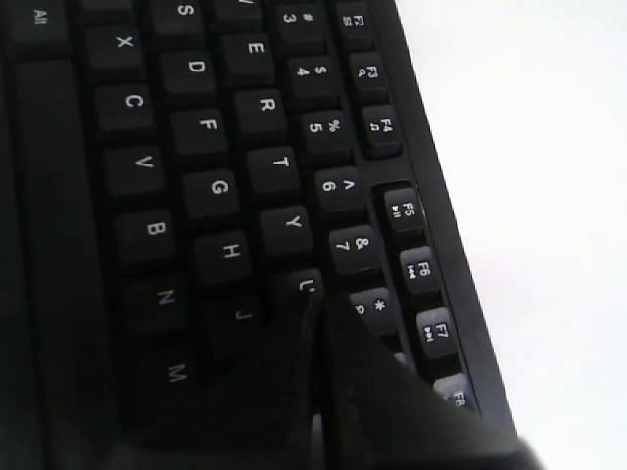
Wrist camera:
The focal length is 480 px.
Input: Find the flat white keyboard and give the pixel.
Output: This photo doesn't show any flat white keyboard.
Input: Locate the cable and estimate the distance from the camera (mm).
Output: I can't answer that: there isn't a cable in the photo.
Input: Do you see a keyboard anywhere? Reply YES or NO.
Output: YES
